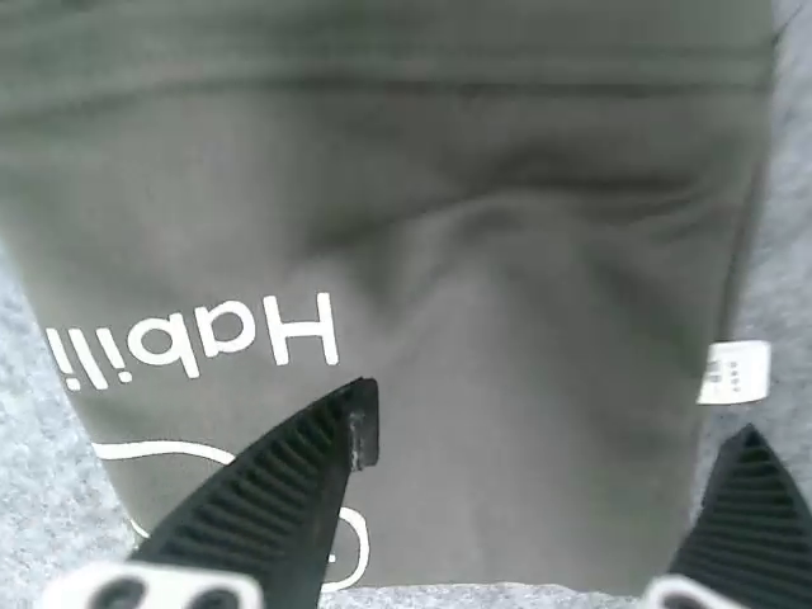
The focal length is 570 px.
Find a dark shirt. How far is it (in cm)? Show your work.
Location: (509, 241)
Endpoints: (28, 297), (731, 297)
Apparent size = 731 - 28 = 703 px
Physical size: about 18.0 cm
Depth = focal length * physical size / apparent size = 570 * 18.0 / 703 = 14.6 cm
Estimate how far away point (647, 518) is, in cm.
16.2
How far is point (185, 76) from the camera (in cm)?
12.7
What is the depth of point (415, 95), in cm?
12.6
